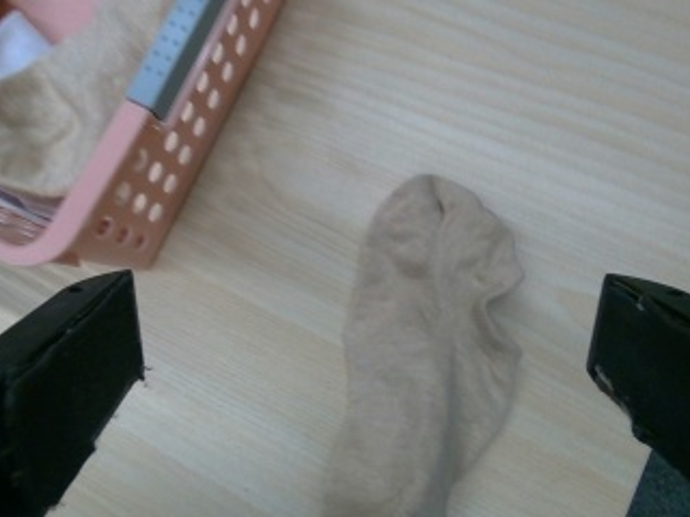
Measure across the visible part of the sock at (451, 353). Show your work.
Physical size ≈ 7.7 cm
Edge pixels: (344, 341), (517, 362)
Size in pixels = √((517 - 344)² + (362 - 341)²) = 174 px
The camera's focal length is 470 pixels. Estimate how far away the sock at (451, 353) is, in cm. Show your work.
Distance from the camera = focal length × physical size / size in pixels = 470 × 7.7 / 174 = 20.8 cm
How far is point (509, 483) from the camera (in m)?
0.20
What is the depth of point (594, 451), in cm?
19.5
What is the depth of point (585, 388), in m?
0.20
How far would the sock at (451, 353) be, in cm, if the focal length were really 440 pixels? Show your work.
Distance from the camera = focal length × physical size / size in pixels = 440 × 7.7 / 174 = 19.5 cm
